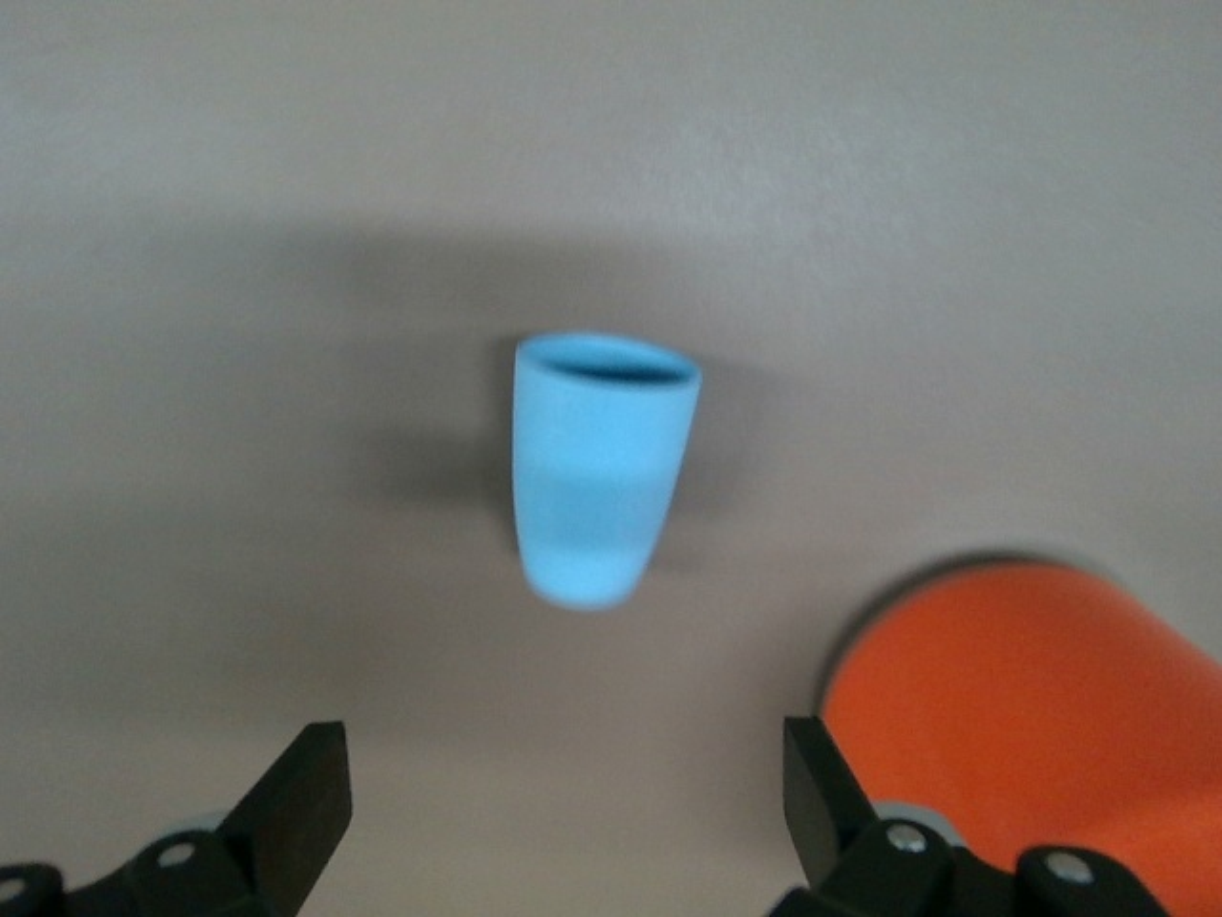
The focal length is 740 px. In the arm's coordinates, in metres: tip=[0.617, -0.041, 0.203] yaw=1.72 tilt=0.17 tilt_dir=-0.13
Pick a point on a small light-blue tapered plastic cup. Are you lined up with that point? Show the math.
Small light-blue tapered plastic cup: pixel (604, 402)
Spot straight below the gripper: (601, 513)
Offset right in the picture ≈ 0.003 m
Offset up in the picture ≈ 0.047 m
Picture right, in the arm's axes = (cos(yaw), sin(yaw)) = (cos(1.72), sin(1.72)) = (-0.149, 0.989)
Picture up, in the arm's axes = (-sin(yaw), cos(yaw)) = (-0.989, -0.149)
Move = offset right × picture right + offset up × picture up = 0.003 × (-0.149, 0.989) + 0.047 × (-0.989, -0.149) = (-0.047, -0.004) m
Target = tip + move = (0.617, -0.041) + (-0.047, -0.004) = (0.570, -0.045) m
Distance to move = √((-0.047)² + (-0.004)²) = 0.047 m
Lined up (within 0.02 m)? 0.047 ≥ 0.02, so no
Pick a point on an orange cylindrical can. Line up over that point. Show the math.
Orange cylindrical can: pixel (1012, 698)
Spot straight below the gripper: (601, 513)
Offset right in the picture ≈ 0.156 m
Offset up in the picture ≈ -0.061 m
Picture right, in the arm's axes = (cos(yaw), sin(yaw)) = (cos(1.72), sin(1.72)) = (-0.149, 0.989)
Picture up, in the arm's axes = (-sin(yaw), cos(yaw)) = (-0.989, -0.149)
Move = offset right × picture right + offset up × picture up = 0.156 × (-0.149, 0.989) + (-0.061) × (-0.989, -0.149) = (0.037, 0.163) m
Target = tip + move = (0.617, -0.041) + (0.037, 0.163) = (0.654, 0.122) m
Distance to move = √(0.037² + 0.163²) = 0.167 m
Lined up before moving (within 0.02 m)? 0.167 ≥ 0.02, so no
